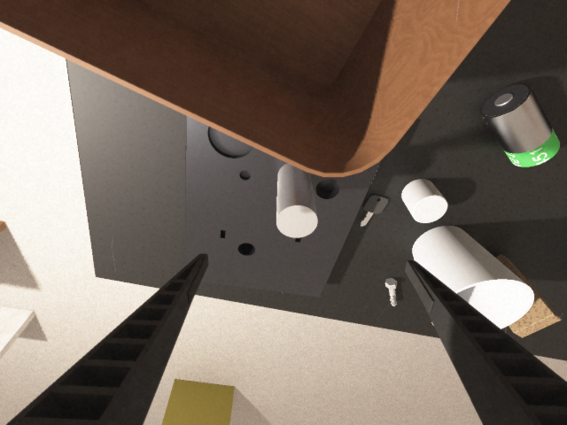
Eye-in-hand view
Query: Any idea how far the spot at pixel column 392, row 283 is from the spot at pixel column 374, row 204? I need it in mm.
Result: 122
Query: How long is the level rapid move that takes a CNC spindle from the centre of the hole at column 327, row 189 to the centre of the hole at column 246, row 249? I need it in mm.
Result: 108
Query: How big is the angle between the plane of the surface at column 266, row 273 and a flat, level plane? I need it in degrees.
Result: 0
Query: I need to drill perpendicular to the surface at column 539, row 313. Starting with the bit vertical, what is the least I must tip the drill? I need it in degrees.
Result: 90
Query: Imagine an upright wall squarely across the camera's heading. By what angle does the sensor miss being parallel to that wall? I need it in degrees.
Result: 54
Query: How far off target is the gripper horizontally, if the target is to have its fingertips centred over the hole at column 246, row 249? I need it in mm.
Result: 108
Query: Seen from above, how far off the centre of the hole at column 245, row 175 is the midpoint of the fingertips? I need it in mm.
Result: 46
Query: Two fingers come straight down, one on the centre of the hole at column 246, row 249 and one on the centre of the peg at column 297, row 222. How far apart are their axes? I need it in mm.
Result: 99
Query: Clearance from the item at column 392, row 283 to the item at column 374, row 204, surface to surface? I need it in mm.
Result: 98
